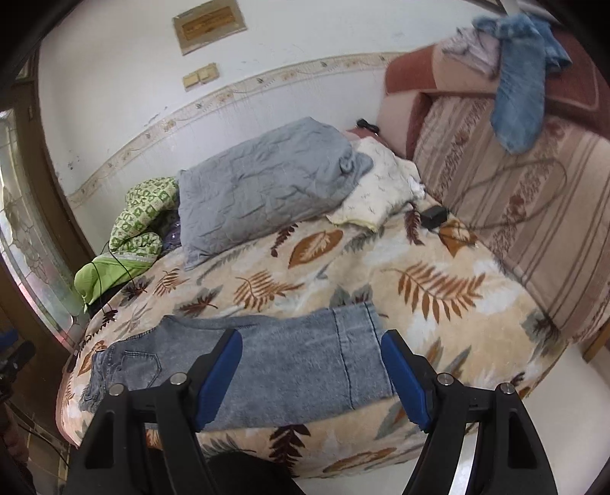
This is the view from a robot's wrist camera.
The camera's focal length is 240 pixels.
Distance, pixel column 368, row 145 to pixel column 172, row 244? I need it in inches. 31.7 inches
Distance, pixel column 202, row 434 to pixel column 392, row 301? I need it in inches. 14.8 inches
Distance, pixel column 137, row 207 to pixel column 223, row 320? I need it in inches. 26.2 inches
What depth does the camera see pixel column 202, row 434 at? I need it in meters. 0.265 meters
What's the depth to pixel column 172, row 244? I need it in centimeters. 81.6 centimeters
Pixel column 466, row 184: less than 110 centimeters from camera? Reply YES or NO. YES
